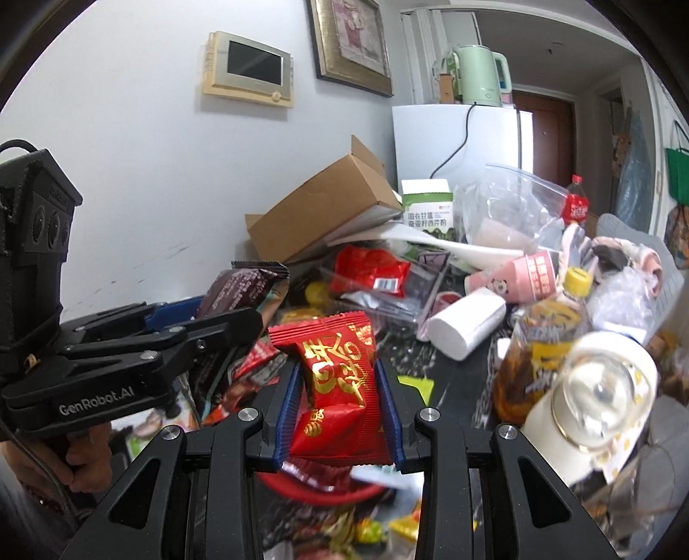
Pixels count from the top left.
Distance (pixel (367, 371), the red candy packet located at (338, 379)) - 1.4 centimeters
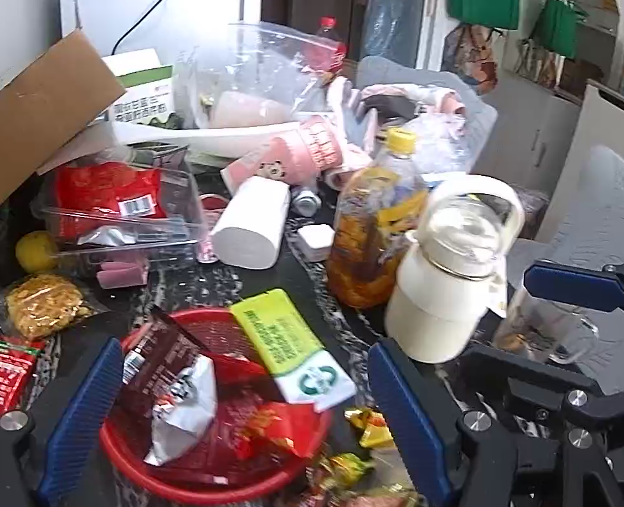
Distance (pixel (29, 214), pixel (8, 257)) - 11.3 centimeters
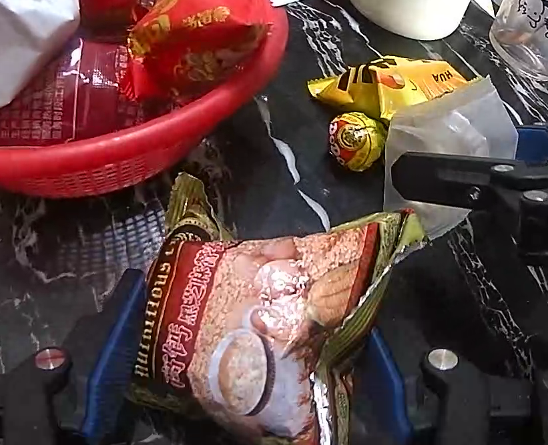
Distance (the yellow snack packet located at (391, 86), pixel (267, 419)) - 15.4 centimeters
